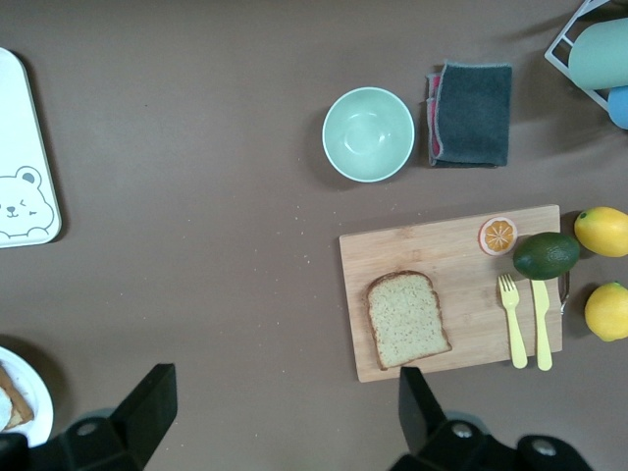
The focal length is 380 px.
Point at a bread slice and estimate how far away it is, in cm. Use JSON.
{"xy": [402, 298], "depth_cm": 55.6}
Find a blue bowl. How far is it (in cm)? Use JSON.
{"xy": [367, 127], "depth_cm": 52.3}
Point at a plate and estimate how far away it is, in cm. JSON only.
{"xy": [26, 382], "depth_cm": 58.4}
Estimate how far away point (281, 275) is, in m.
0.57
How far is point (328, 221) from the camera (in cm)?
56.2
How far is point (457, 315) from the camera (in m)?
0.58
